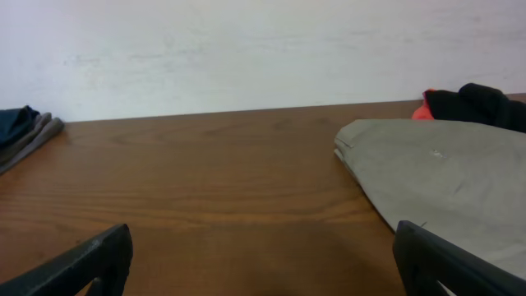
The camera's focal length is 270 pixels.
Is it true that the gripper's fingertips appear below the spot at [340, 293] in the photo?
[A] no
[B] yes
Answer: A
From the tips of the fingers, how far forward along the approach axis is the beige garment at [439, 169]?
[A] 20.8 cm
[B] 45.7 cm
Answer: A
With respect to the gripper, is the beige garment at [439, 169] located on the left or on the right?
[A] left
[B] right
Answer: B
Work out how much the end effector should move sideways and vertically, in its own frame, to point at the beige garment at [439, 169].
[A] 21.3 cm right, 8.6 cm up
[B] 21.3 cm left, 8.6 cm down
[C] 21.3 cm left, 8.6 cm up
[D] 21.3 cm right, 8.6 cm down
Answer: D
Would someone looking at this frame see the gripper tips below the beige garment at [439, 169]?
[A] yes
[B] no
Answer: A
